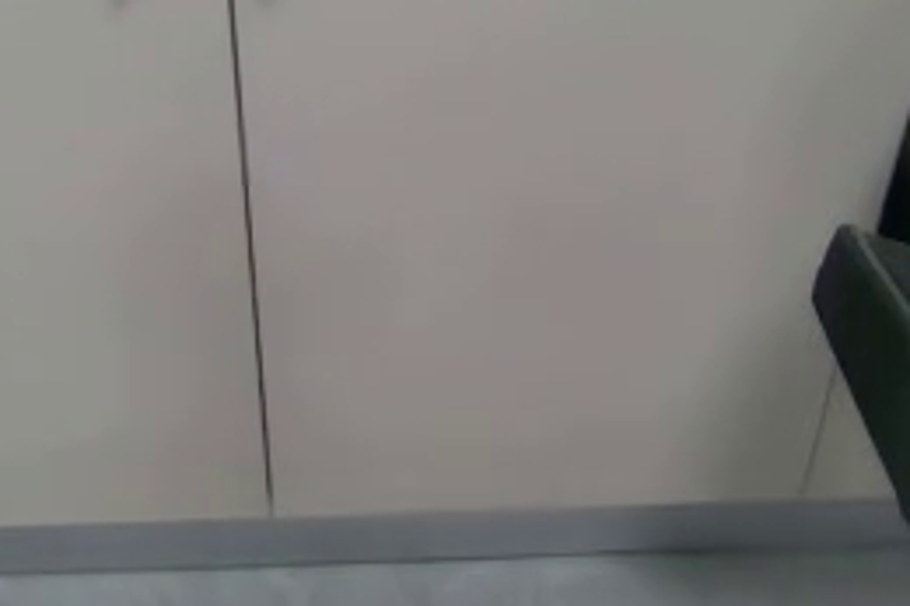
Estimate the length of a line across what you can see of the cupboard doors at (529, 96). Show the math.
Physical size ≈ 40.4 cm
Edges: (246, 96), (904, 96)
Size in the image = 904 − 246 = 658 px
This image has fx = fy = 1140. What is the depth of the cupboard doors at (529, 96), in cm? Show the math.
Depth = focal length × physical size / size in the image = 1140 × 40.4 / 658 = 70.0 cm
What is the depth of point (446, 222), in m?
0.744
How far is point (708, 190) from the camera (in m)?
0.735
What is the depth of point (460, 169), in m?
0.721
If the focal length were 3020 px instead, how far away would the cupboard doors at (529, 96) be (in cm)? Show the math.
Depth = focal length × physical size / size in the image = 3020 × 40.4 / 658 = 185.4 cm
